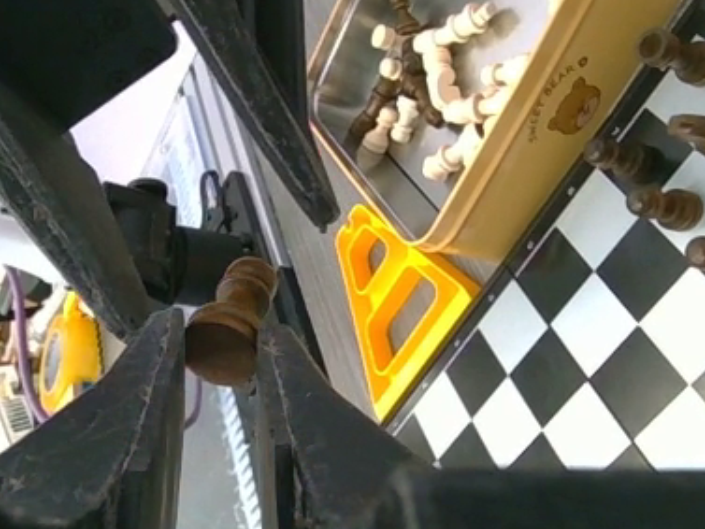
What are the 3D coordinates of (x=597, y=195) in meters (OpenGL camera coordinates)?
(0.103, 0.030, -0.362)

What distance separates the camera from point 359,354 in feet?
1.703

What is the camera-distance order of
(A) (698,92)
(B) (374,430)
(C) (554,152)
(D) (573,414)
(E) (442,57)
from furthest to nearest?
(E) (442,57) > (C) (554,152) > (D) (573,414) > (A) (698,92) > (B) (374,430)

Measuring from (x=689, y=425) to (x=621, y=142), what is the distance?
11.1 cm

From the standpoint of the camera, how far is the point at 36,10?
0.181 metres

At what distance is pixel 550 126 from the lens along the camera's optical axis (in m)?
0.369

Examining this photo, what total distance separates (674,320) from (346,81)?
276mm

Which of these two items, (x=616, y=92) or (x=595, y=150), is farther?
(x=616, y=92)

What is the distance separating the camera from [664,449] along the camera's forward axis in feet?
1.042

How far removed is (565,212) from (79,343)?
700 mm

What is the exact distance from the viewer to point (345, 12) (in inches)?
19.74

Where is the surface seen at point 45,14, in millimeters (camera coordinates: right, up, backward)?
(-73, 60, -182)

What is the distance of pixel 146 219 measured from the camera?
583mm

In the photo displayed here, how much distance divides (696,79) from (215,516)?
477 mm

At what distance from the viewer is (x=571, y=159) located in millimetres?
383

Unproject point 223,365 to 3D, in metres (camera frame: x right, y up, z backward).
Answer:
(-0.024, -0.019, -0.148)

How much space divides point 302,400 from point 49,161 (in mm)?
96

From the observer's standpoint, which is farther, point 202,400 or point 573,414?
point 202,400

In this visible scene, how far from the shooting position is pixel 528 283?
0.388 meters

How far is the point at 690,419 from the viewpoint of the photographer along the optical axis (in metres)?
0.311

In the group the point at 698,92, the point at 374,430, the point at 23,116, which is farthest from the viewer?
the point at 698,92

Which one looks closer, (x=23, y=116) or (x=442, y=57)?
(x=23, y=116)

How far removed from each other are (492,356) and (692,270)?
0.106 metres
